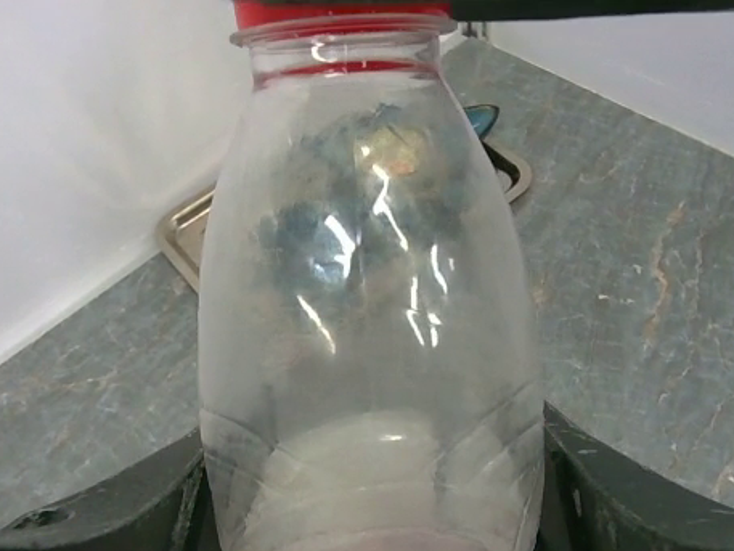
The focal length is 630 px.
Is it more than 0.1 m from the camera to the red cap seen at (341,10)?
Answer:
no
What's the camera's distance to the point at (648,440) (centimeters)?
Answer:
47 cm
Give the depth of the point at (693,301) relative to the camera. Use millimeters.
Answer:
546 mm
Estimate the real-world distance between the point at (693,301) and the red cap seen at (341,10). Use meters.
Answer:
0.56 m
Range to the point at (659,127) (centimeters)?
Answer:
69 cm
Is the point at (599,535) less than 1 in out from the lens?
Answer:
no
